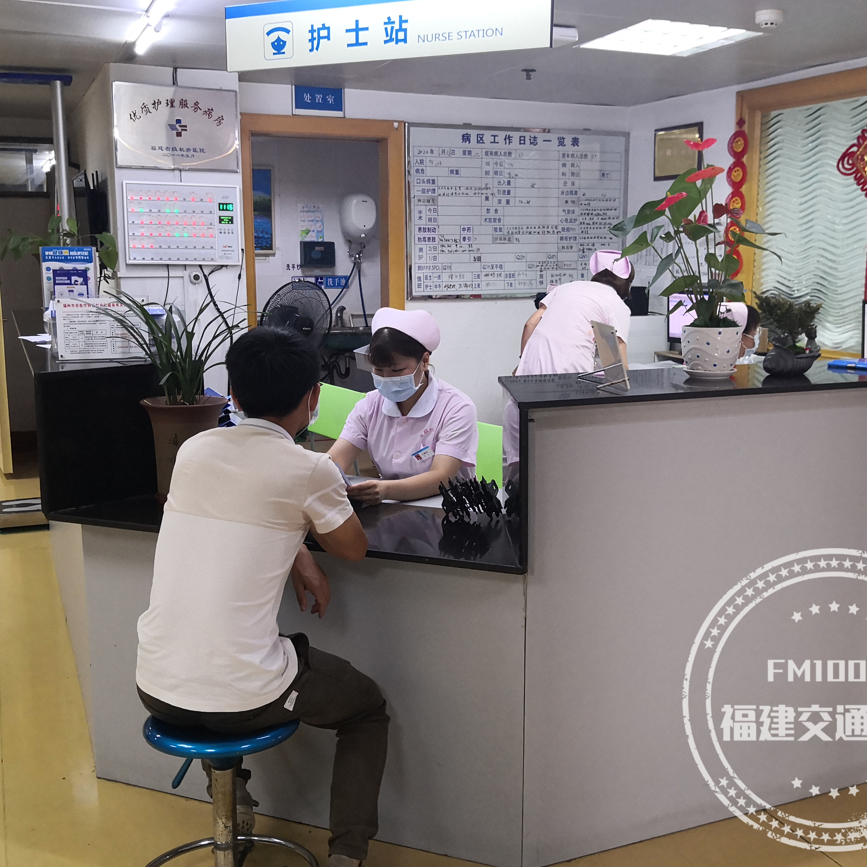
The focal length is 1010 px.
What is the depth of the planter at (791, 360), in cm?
265.0
